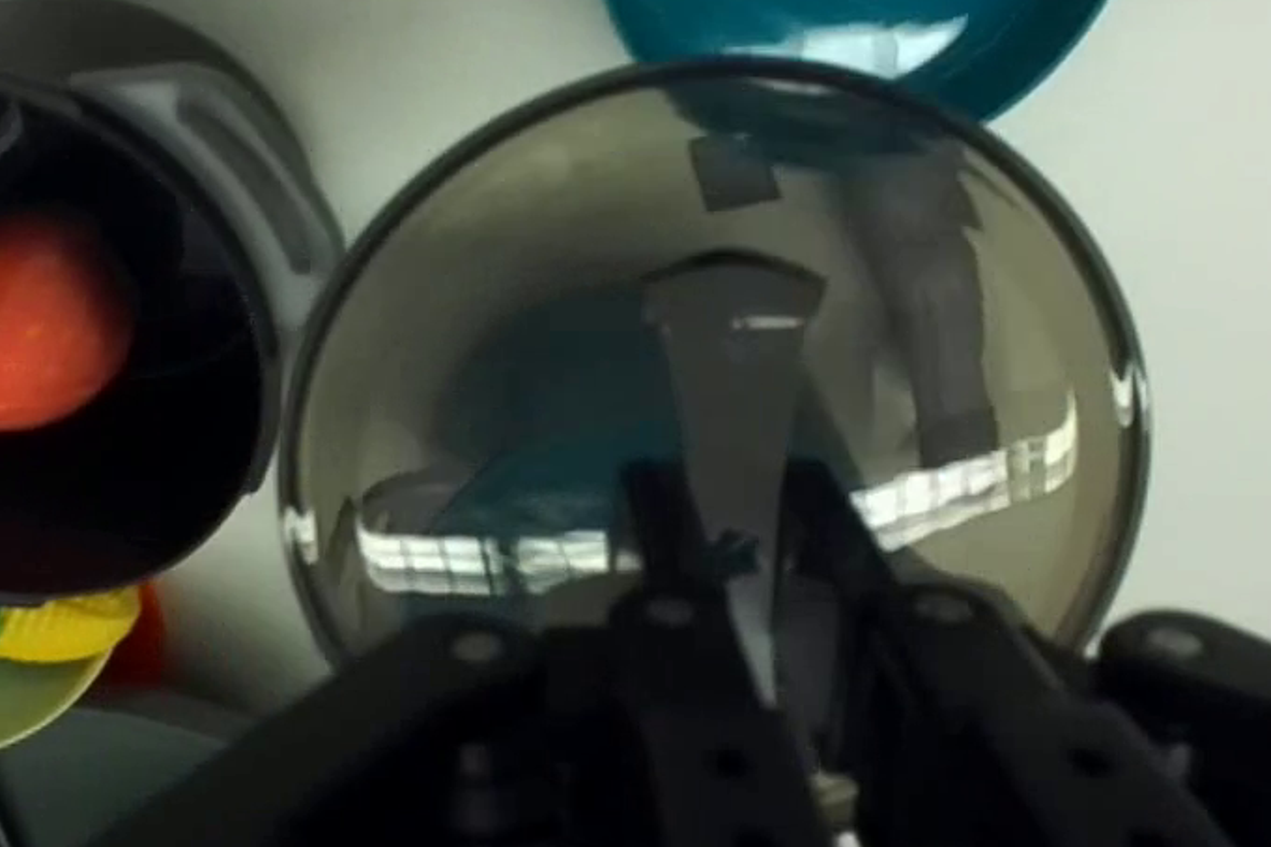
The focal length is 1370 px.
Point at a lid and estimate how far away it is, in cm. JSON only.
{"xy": [597, 251], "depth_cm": 17.3}
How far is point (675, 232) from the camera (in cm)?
17.2
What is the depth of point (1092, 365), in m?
0.175
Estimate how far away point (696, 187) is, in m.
0.172
